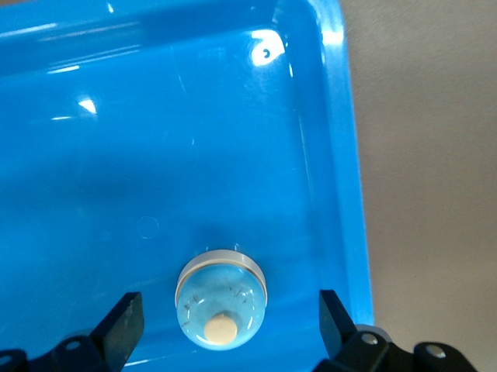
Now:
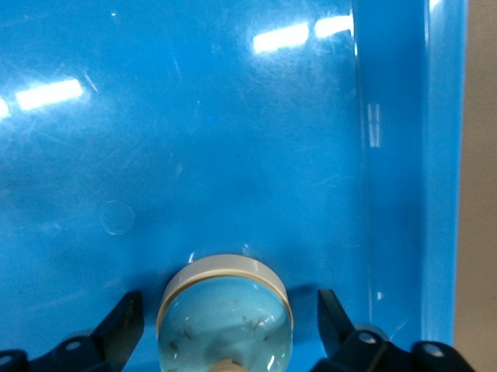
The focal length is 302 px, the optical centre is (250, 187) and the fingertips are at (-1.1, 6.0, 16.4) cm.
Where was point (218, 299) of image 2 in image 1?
[214, 277]
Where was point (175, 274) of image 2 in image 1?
[186, 264]
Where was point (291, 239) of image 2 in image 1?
[266, 238]
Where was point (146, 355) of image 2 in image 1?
[169, 321]
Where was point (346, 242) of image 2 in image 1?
[303, 238]
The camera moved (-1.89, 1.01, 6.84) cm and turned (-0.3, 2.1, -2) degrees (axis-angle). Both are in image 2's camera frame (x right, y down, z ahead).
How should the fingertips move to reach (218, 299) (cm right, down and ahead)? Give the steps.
Same point in image 1: (214, 277)
Lens distortion: small
With the camera's turn undone = (214, 277) rotated by (0.3, -2.1, 2) degrees = (200, 274)
Shift in y = 274 - 299 = -25 px
Pixels from centre = 274 - 187 = 87 px
Depth = (focal length * move down - pixels from centre * move ahead) / shift = (302 * 1.01 - 87 * 6.84) / (-25) = (305.02 - 595.08) / (-25) = -290.06 / (-25) = 11.6 cm
Right of the camera = (x - centre x) * depth / focal length = (218 - 250) * 11.6 / 302 = -1.2 cm
Down from the camera = (y - centre y) * depth / focal length = (299 - 187) * 11.6 / 302 = 4.3 cm
Offset = (right, down, depth) - fingertips = (-1.2, 4.3, 11.6) - (-1.1, 6.0, 16.4) = (-0.1, -1.7, -4.8) cm
Between the fingers? no
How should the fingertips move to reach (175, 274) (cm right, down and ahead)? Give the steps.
Same point in image 1: (186, 264)
Lens distortion: small
With the camera's turn undone = (186, 264) rotated by (0.3, -2.1, 2) degrees = (172, 260)
Shift in y = 260 - 274 = -14 px
Pixels from centre = 260 - 187 = 73 px
Depth = (focal length * move down - pixels from centre * move ahead) / shift = (302 * 1.01 - 73 * 6.84) / (-14) = (305.02 - 499.32) / (-14) = -194.3 / (-14) = 13.9 cm
Right of the camera = (x - centre x) * depth / focal length = (175 - 250) * 13.9 / 302 = -3.5 cm
Down from the camera = (y - centre y) * depth / focal length = (274 - 187) * 13.9 / 302 = 4.0 cm
Offset = (right, down, depth) - fingertips = (-3.5, 4.0, 13.9) - (-1.1, 6.0, 16.4) = (-2.4, -2.0, -2.5) cm
Between the fingers? no
